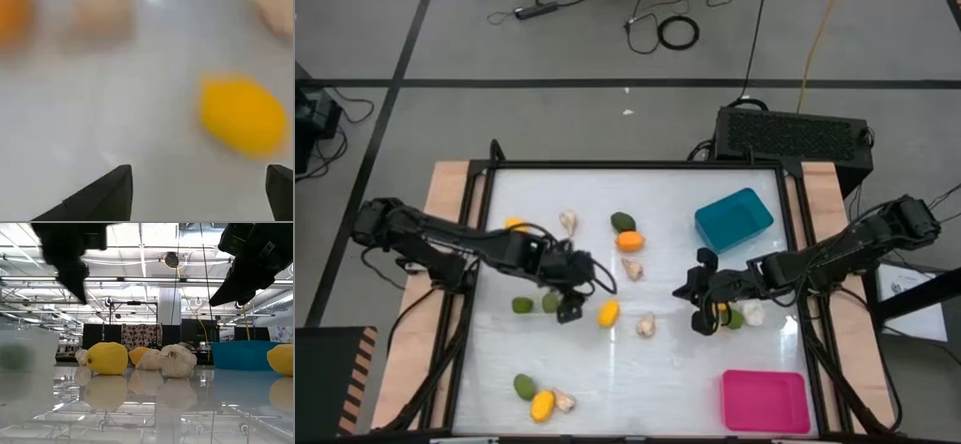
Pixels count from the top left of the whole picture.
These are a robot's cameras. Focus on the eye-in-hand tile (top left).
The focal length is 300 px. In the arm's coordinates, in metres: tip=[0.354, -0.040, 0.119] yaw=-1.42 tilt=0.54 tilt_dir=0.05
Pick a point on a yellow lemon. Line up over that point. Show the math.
Yellow lemon: at (244, 117)
Going straight down, the gripper lands at: (176, 185)
Gap right in the picture ≈ 0.043 m
Gap up in the picture ≈ 0.044 m
Picture right, in the arm's axes = (cos(yaw), sin(yaw)) = (cos(-1.42), sin(-1.42)) = (0.150, -0.989)
Picture up, in the arm's axes = (-sin(yaw), cos(yaw)) = (0.989, 0.150)
Move = gap right × picture right + gap up × picture up = 0.043 × (0.150, -0.989) + 0.044 × (0.989, 0.150) = (0.050, -0.036) m
New position = tip + move = (0.354, -0.040) + (0.050, -0.036) = (0.404, -0.076) m
Distance to move = √(0.050² + (-0.036)²) = 0.062 m
Lined up to begin with (within 0.02 m)? 0.062 ≥ 0.02, so no
